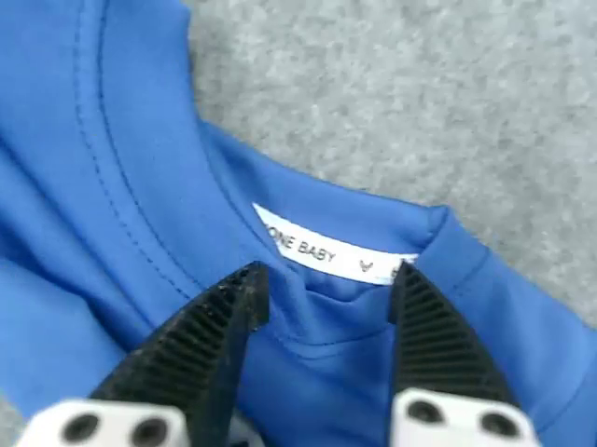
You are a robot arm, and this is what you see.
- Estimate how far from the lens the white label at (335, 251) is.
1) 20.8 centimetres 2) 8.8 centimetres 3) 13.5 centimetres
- 3
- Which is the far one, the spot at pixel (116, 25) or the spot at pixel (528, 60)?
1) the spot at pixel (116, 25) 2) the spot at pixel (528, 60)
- 2
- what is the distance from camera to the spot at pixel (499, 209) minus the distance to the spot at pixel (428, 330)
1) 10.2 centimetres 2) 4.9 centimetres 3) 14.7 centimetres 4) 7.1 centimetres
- 2
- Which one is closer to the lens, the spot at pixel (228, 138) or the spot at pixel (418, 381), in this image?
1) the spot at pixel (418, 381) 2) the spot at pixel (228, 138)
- 1
